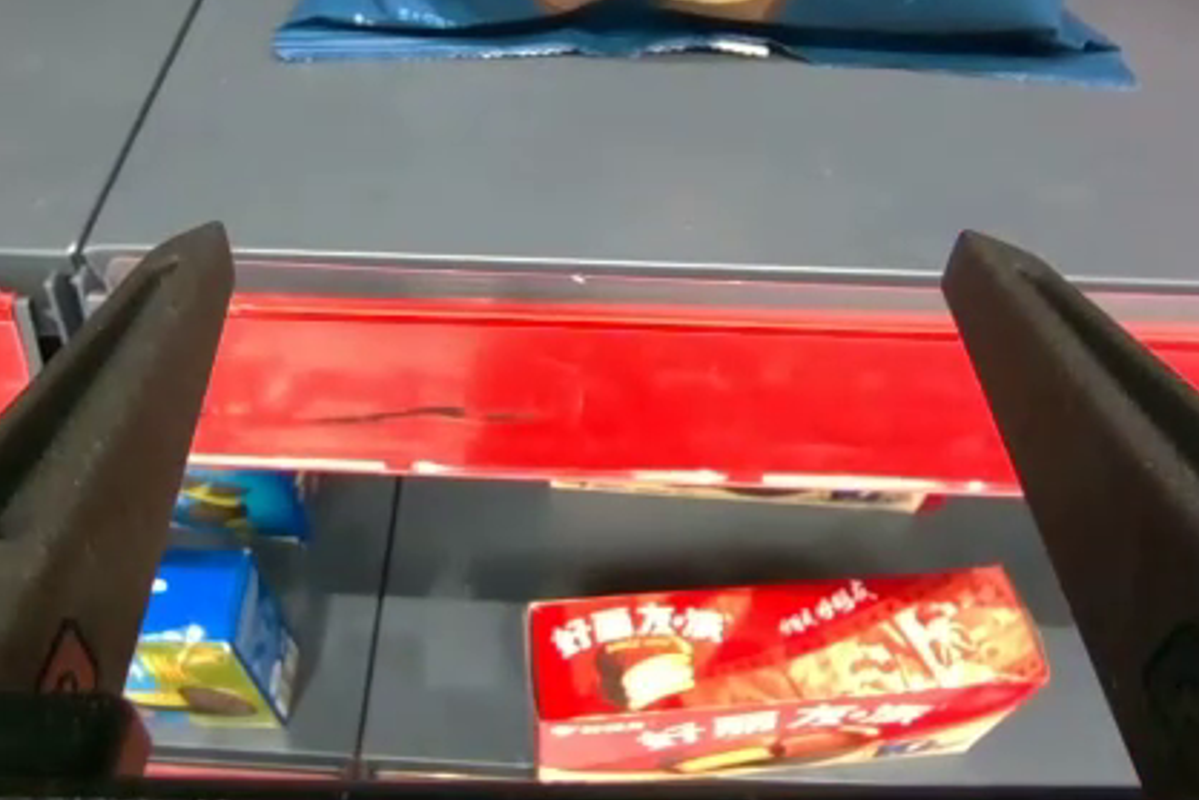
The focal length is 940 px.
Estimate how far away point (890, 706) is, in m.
0.45
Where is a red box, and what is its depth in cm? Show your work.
Pixel: (841, 672)
Edges: (535, 695), (1042, 657)
Span in the image = sqrt((1042 - 535)^2 + (695 - 657)^2) = 508 px
Real span: about 24.6 cm
Depth = focal length * real span / span in the image = 940 * 24.6 / 508 = 45.5 cm
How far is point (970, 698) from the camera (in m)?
0.46
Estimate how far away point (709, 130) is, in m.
0.23
